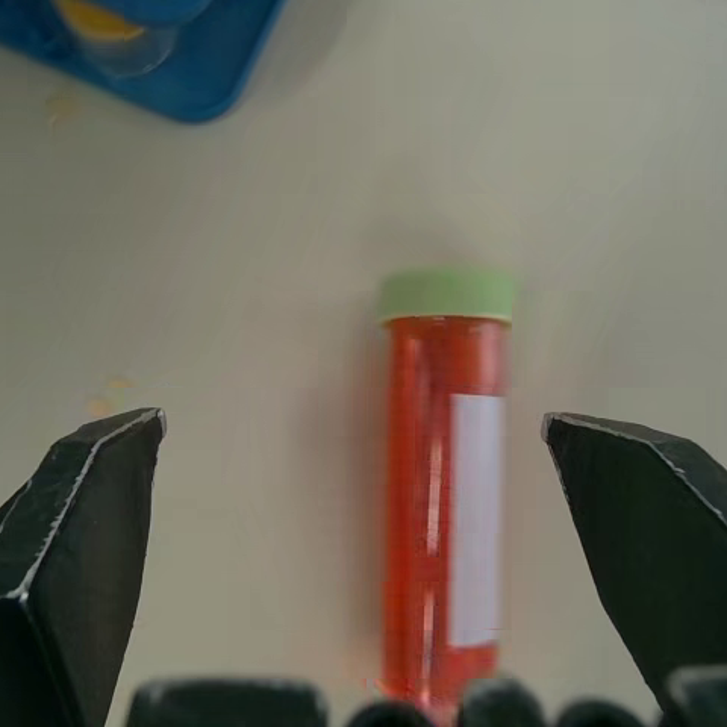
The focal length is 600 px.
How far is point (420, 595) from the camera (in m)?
0.15
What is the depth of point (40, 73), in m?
0.17
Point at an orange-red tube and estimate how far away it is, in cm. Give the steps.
Position in the image: (446, 499)
Endpoints: (386, 494), (502, 494)
Span in pixels = 502 − 386 = 116 px
Actual span ≈ 3.0 cm
Distance = focal length × actual span ÷ span in pixels = 600 × 3.0 ÷ 116 = 15.5 cm
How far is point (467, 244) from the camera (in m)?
0.18
